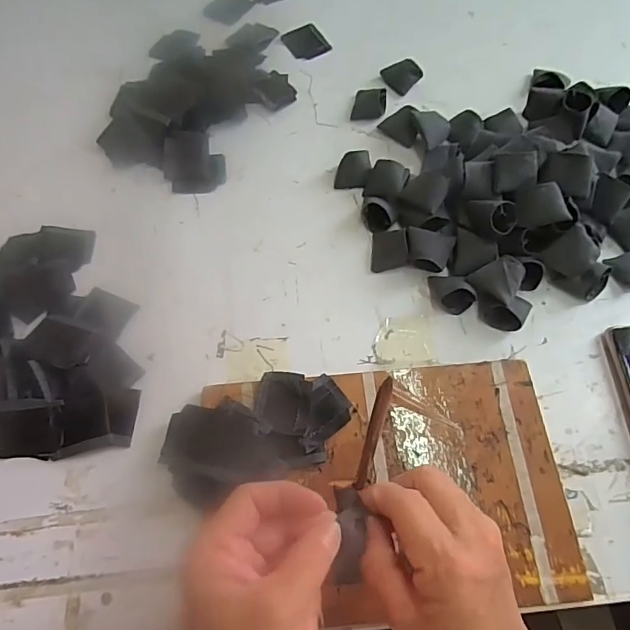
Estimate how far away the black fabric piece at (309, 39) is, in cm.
59.9
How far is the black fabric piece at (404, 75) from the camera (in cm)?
55.7
